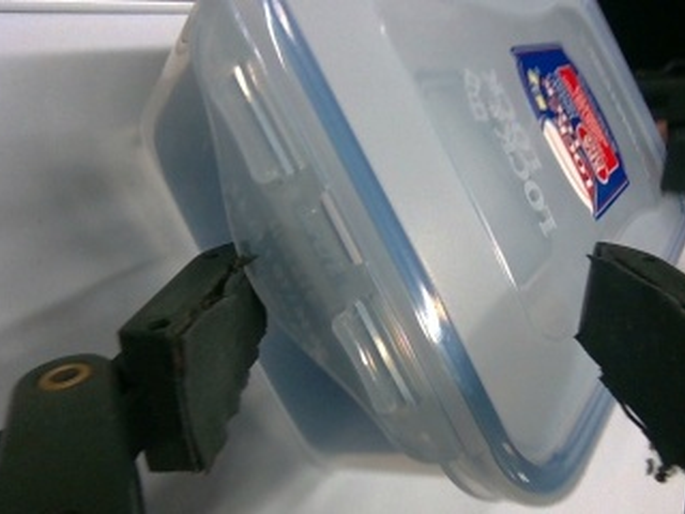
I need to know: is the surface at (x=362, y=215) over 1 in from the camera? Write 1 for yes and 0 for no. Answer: 1
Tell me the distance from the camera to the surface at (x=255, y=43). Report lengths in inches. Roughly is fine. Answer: 3 in
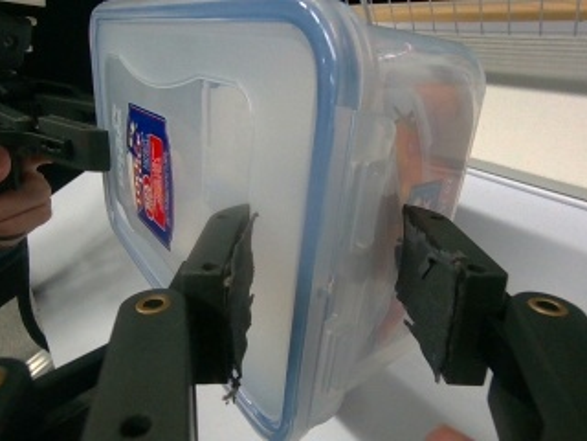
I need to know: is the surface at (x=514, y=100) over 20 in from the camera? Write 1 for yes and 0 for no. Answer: 0
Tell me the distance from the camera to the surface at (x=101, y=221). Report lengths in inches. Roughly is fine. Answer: 16 in
